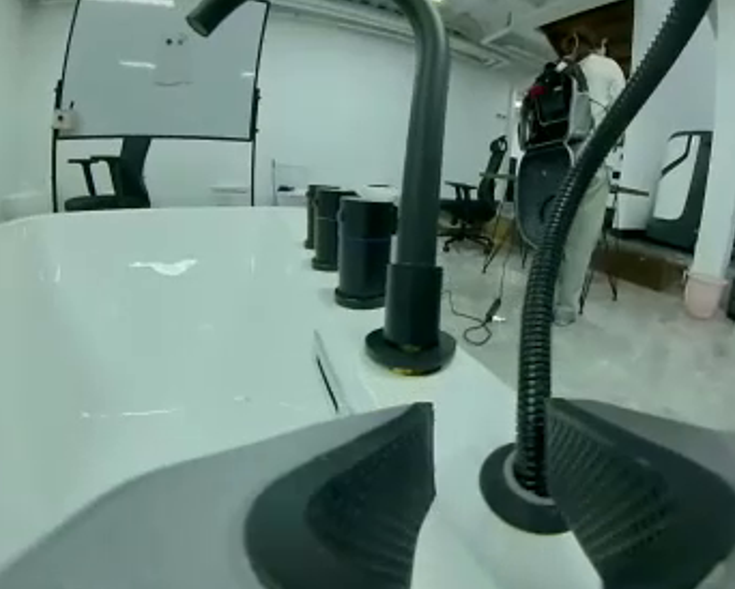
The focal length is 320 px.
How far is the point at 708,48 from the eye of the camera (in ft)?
3.956

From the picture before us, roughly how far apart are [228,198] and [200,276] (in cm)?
319.1

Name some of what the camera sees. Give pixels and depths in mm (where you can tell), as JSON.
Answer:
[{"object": "black collar", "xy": [501, 510], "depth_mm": 98}, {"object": "black hose", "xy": [624, 115]}]

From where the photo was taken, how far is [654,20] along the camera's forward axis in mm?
1432

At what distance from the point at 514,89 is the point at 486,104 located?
638mm

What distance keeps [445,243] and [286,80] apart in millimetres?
2693

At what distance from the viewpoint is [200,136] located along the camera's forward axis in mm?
1886

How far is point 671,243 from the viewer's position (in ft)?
6.280

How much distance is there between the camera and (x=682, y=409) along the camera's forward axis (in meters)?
0.765

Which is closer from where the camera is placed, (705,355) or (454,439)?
(454,439)

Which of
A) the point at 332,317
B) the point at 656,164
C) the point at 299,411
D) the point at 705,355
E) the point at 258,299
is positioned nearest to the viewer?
the point at 299,411

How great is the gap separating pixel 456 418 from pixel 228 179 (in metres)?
3.858

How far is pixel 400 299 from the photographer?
0.619 ft

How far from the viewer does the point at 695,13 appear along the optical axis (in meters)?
0.046

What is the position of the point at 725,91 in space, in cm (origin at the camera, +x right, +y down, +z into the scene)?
(219.8, -131.1, 97.4)

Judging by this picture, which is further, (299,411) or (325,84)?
(325,84)

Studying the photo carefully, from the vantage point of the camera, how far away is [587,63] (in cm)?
95.7

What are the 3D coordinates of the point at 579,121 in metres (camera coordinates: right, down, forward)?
(0.798, -0.691, 0.976)
